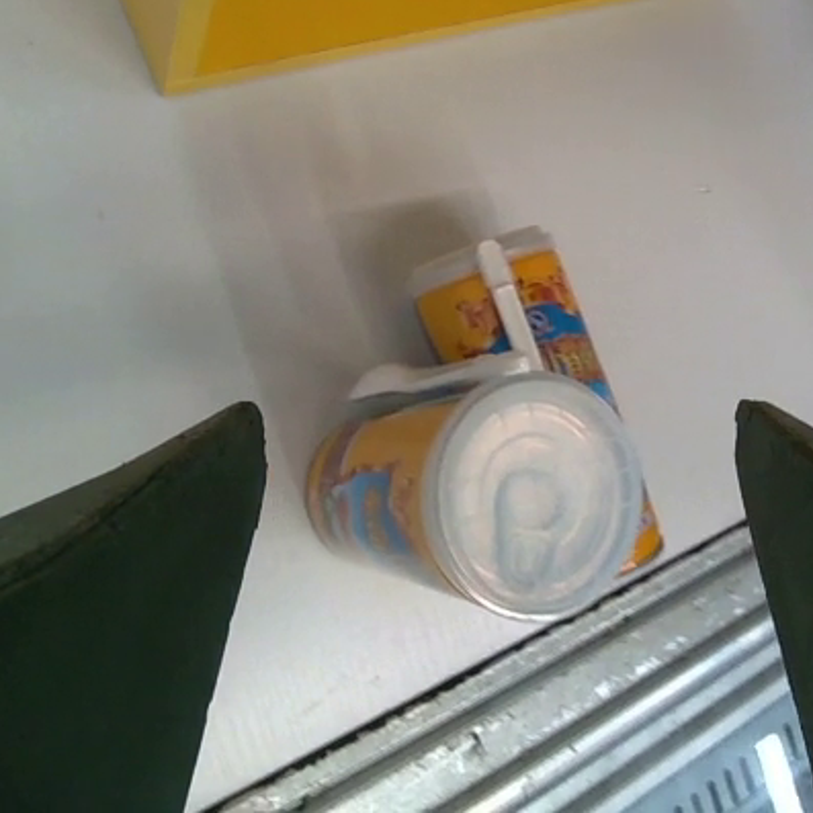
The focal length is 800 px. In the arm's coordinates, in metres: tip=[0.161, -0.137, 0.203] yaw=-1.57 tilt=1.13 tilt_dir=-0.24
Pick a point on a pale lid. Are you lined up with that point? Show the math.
Pale lid: at (533, 476)
Spot straight below the gripper: (283, 457)
Error right in the image ≈ 0.039 m
Error up in the image ≈ -0.009 m
Image right, in the arm's axes = (cos(yaw), sin(yaw)) = (cos(-1.57), sin(-1.57)) = (0.001, -1.000)
Image up, in the arm's axes = (-sin(yaw), cos(yaw)) = (1.000, 0.001)
Move = error right * image right + error up * image up = 0.039 * (0.001, -1.000) + (-0.009) * (1.000, 0.001) = (-0.009, -0.039) m
Target = tip + move = (0.161, -0.137) + (-0.009, -0.039) = (0.152, -0.176) m
Length of the move = sqrt((-0.009)^2 + (-0.039)^2) = 0.040 m
Lined up (within 0.02 m)? 0.040 >= 0.02, so no
